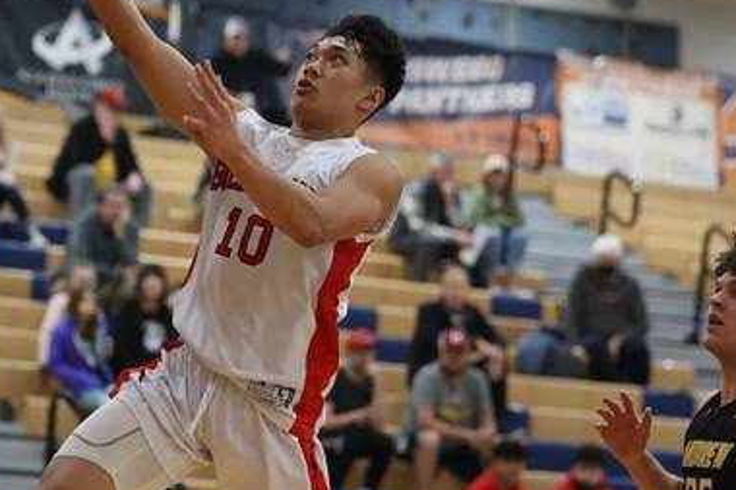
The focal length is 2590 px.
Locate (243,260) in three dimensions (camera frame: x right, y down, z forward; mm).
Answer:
(-326, 40, 6740)

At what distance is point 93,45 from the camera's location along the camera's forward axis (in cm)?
2234

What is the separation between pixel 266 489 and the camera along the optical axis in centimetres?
680

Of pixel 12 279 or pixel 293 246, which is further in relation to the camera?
pixel 12 279

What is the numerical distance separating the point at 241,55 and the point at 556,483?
15.1ft

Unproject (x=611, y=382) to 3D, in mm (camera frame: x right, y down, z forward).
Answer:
(1678, 950, 17905)

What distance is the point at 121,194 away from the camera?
16.4 meters

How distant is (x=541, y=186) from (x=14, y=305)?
822 centimetres

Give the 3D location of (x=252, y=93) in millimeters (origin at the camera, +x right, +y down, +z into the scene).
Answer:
(-856, -1122, 19206)

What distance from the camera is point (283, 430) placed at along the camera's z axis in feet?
22.3

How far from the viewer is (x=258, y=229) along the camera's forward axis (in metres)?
6.74

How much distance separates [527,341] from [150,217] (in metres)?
2.91

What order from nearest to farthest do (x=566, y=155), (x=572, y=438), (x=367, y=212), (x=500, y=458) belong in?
(x=367, y=212) < (x=500, y=458) < (x=572, y=438) < (x=566, y=155)

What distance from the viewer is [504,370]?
1646 cm

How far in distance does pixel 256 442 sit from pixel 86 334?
8723mm

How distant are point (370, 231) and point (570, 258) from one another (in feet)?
48.6

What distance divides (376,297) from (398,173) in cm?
1169

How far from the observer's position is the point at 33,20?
22113 mm

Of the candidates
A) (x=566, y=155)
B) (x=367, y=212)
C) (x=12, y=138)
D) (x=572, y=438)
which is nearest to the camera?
(x=367, y=212)

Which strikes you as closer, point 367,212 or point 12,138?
point 367,212

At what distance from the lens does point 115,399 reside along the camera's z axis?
6856 millimetres

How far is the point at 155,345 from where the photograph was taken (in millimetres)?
15095

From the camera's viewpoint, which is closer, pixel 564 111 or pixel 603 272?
pixel 603 272
